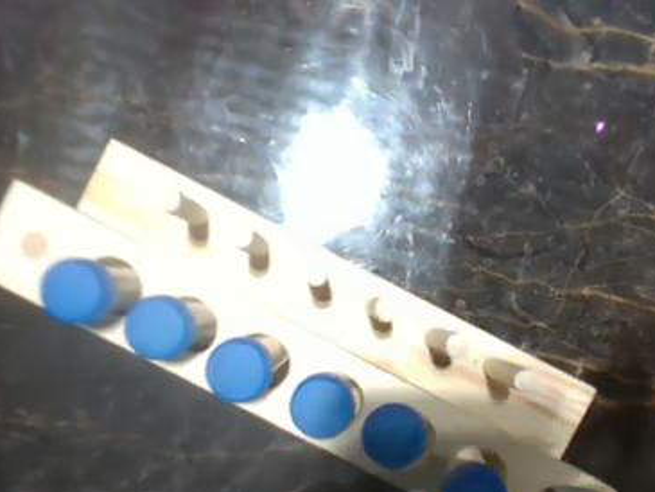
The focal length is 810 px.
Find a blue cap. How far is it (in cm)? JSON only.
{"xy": [397, 433], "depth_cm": 25.8}
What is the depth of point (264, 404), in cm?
28.0
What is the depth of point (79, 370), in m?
0.366
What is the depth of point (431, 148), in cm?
36.1
